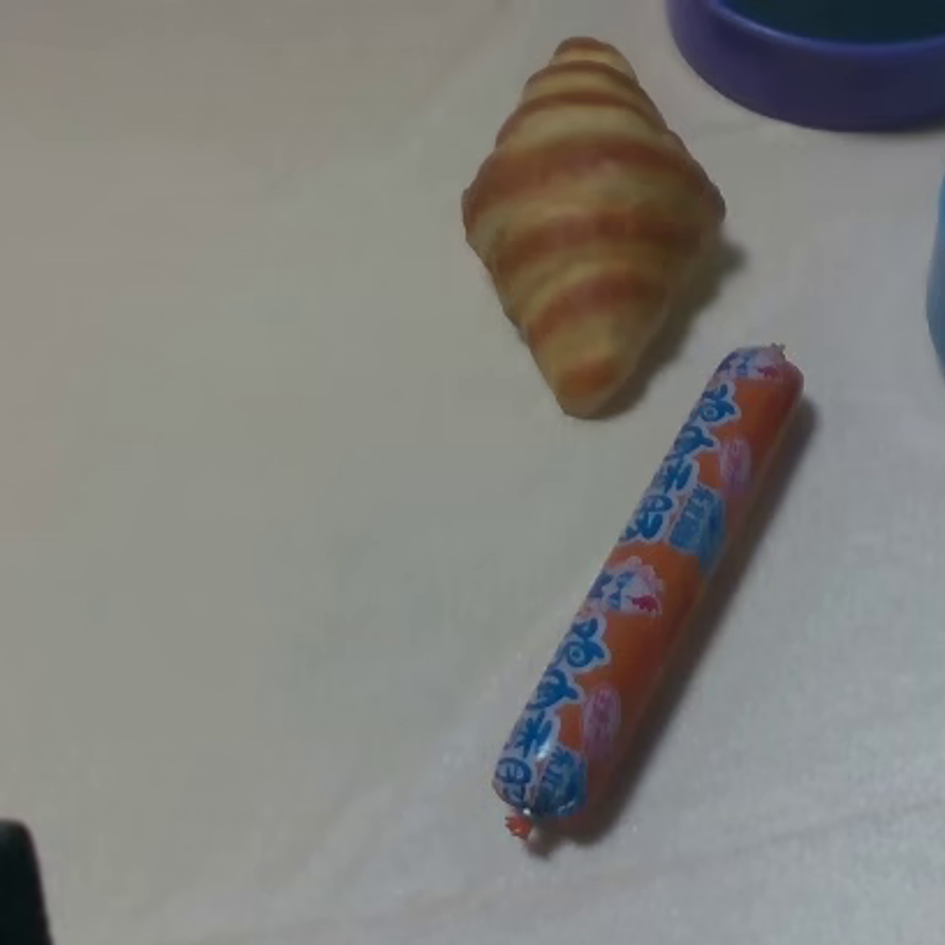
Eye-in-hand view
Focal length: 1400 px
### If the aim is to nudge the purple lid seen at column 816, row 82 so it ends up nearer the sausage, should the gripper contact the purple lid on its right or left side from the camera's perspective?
right

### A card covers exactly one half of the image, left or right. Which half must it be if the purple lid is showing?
left

